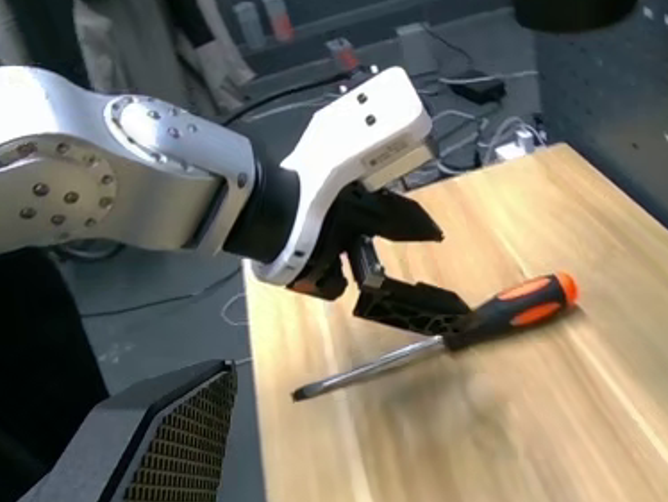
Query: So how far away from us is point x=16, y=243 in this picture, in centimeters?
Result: 30.4 centimeters
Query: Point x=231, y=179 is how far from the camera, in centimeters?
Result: 32.2 centimeters
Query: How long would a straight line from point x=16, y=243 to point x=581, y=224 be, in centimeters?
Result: 36.6 centimeters
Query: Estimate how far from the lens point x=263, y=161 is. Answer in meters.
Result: 0.345 meters
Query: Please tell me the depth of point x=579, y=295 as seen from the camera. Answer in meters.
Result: 0.436 meters
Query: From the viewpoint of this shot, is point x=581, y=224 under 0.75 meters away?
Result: Yes
